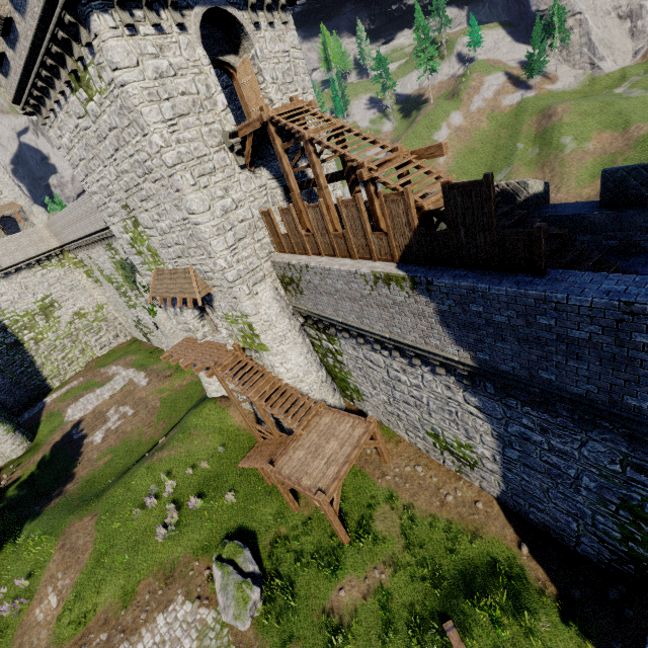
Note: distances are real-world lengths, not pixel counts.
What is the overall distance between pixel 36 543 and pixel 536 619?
24538 millimetres

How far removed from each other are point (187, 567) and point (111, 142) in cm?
1926

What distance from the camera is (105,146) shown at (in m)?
14.1

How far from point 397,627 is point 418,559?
7.25 feet

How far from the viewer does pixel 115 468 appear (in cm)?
2308

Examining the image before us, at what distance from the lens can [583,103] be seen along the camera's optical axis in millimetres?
51625

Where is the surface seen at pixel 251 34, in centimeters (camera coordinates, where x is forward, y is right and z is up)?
(1415, -316, 1262)

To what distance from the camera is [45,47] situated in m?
11.8

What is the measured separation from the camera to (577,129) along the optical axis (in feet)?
163

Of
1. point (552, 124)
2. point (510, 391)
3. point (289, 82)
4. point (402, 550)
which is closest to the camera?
point (510, 391)

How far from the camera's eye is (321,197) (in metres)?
12.3

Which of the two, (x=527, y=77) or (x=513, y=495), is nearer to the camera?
(x=513, y=495)

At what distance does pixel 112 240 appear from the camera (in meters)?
27.9

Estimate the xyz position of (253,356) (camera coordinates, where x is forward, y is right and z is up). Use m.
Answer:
(17.97, -3.90, -1.82)

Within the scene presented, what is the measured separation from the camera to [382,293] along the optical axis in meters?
10.4

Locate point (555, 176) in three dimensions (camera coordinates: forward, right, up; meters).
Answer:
(48.28, 34.48, 21.95)

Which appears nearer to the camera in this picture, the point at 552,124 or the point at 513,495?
the point at 513,495

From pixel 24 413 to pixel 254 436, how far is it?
96.6 ft

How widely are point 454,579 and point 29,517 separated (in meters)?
25.3

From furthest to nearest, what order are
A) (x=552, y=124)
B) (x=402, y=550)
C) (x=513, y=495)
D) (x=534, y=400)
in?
(x=552, y=124), (x=402, y=550), (x=513, y=495), (x=534, y=400)

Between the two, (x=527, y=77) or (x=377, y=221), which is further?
(x=527, y=77)

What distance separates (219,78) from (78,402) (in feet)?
104

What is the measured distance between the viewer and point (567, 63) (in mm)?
61344
